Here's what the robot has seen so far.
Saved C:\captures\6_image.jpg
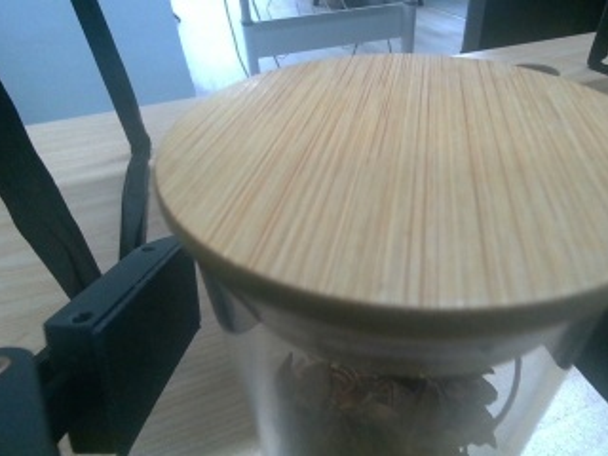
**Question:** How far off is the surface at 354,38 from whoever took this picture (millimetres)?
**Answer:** about 1666 millimeters

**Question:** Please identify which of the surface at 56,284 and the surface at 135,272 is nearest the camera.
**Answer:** the surface at 135,272

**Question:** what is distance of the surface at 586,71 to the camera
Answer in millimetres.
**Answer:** about 346 millimeters

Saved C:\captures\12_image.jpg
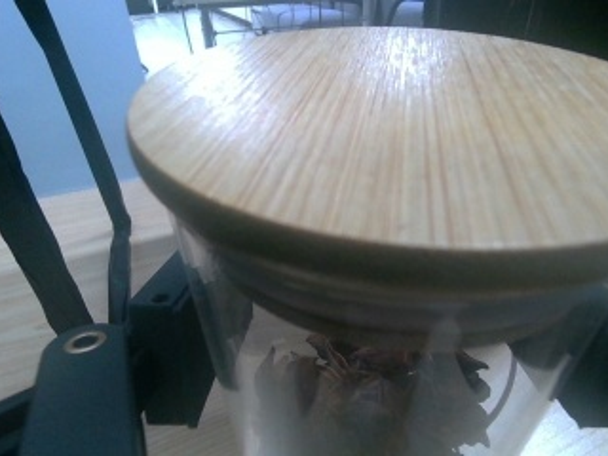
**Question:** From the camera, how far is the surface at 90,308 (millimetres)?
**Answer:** about 257 millimeters

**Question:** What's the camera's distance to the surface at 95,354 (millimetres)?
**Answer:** about 66 millimeters

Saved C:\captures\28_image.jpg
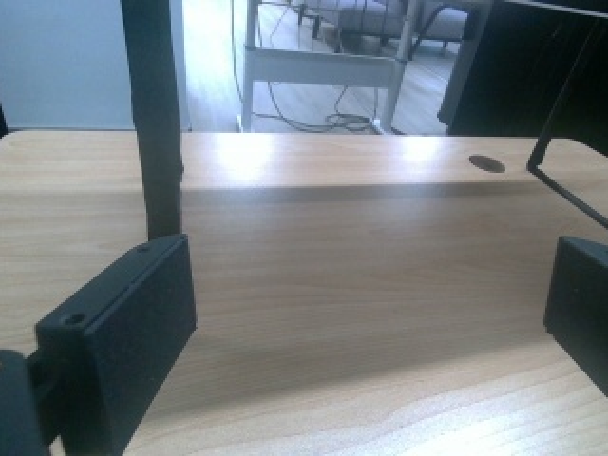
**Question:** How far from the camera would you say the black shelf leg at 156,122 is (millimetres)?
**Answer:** about 155 millimeters

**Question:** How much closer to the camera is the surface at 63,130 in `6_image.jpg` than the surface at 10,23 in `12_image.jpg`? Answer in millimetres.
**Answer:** 874 millimeters

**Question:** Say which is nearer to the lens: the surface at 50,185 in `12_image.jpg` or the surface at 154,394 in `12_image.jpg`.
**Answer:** the surface at 154,394 in `12_image.jpg`

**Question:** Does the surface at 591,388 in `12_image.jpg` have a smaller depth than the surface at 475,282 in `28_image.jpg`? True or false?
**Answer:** true

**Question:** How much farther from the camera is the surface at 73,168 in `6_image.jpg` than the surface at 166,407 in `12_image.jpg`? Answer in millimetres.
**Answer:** 203 millimeters

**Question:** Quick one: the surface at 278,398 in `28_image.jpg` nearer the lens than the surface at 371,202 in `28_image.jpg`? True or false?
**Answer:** true

